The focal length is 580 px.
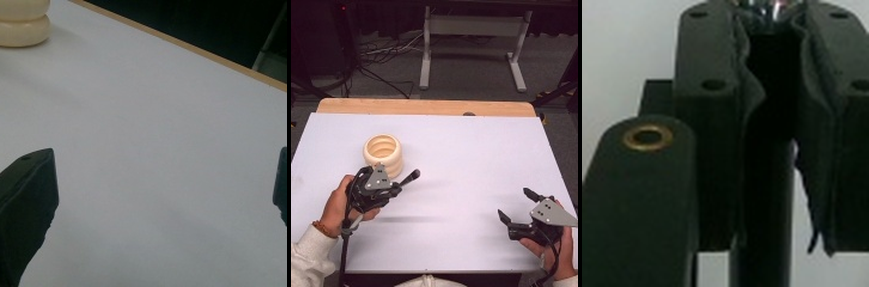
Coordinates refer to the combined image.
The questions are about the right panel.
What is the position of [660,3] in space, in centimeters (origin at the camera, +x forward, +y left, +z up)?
(20.8, 2.4, 5.1)

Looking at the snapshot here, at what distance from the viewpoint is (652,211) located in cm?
6.3

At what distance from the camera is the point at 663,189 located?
66mm

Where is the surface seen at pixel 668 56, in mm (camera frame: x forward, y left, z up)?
(200, 20, 30)

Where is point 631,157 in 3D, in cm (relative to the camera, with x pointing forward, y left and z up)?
(7.1, 1.1, -0.2)

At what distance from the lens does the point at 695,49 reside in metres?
0.09

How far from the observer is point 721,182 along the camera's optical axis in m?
0.08

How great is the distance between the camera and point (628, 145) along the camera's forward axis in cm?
7.3

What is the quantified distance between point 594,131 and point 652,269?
5.74 inches

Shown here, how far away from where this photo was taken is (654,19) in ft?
0.68

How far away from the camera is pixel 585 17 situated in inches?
8.31

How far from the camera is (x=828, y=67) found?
3.34 inches

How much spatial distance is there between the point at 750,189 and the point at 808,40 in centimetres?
2.8

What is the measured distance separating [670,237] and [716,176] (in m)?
0.02

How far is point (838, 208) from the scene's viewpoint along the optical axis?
8.4cm
